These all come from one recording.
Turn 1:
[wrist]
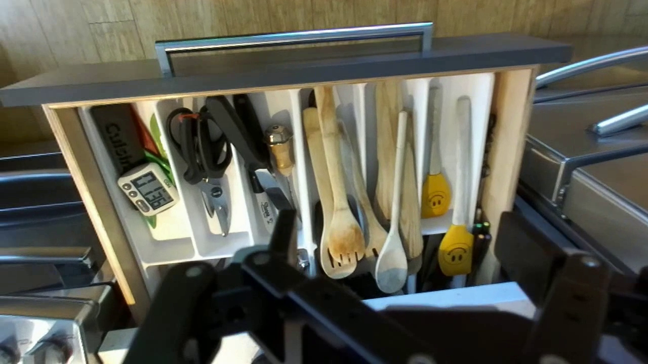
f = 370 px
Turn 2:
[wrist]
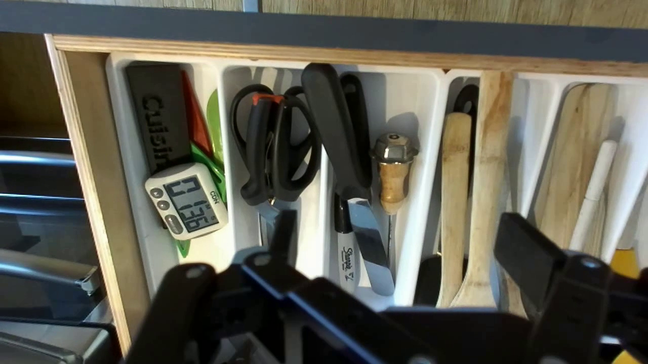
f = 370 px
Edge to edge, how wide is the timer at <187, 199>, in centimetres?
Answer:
6.4
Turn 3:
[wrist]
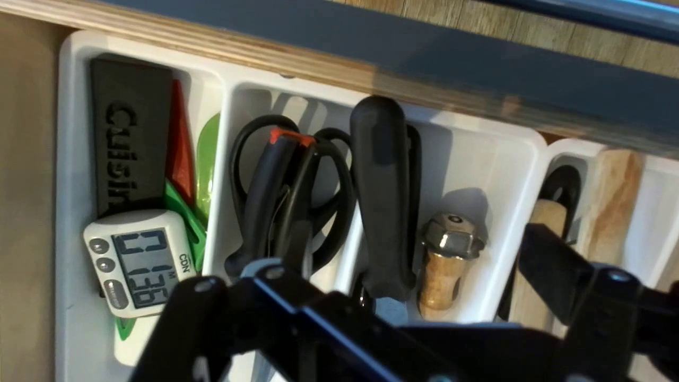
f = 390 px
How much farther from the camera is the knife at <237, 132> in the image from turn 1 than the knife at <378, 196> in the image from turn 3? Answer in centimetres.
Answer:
28.4
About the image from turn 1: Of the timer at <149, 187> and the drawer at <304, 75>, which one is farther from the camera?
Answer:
timer
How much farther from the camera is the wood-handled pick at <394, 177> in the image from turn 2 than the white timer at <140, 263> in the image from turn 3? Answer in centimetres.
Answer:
7.9
